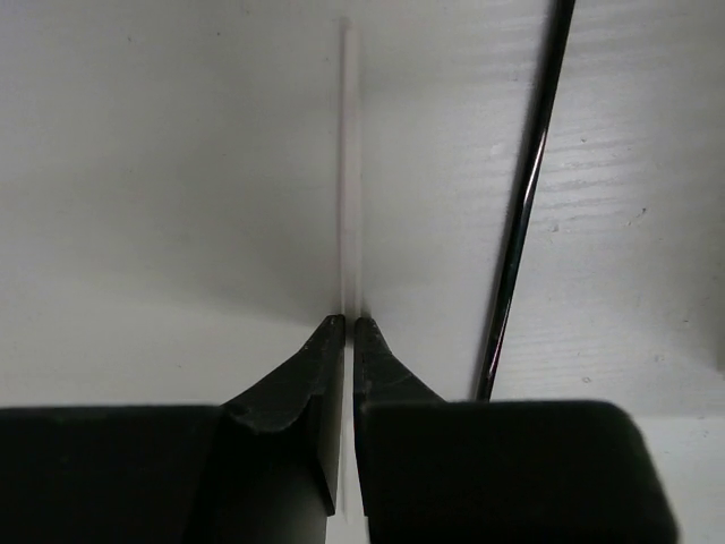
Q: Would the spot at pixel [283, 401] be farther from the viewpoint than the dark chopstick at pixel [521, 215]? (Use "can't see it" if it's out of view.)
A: no
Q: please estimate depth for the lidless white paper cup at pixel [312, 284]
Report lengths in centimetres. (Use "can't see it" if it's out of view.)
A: can't see it
